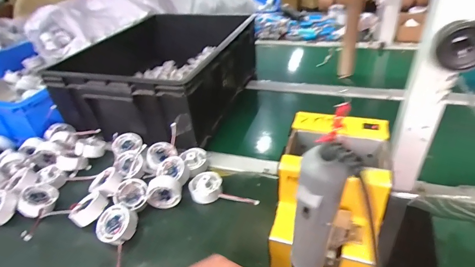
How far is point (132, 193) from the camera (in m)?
0.503
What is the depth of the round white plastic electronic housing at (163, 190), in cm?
52.1
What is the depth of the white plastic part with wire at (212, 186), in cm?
52.8
